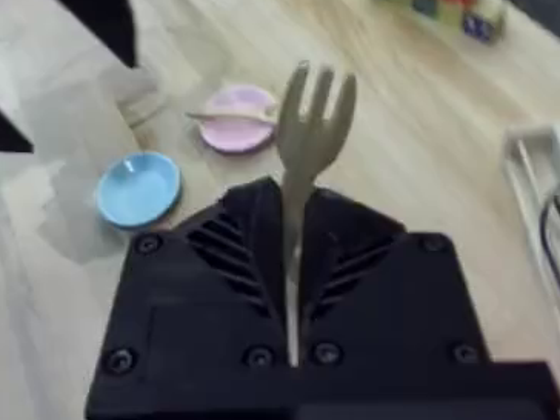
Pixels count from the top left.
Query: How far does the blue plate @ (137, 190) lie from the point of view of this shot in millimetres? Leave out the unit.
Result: 526
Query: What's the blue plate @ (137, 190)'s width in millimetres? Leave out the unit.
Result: 78
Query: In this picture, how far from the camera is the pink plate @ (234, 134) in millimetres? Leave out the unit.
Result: 545
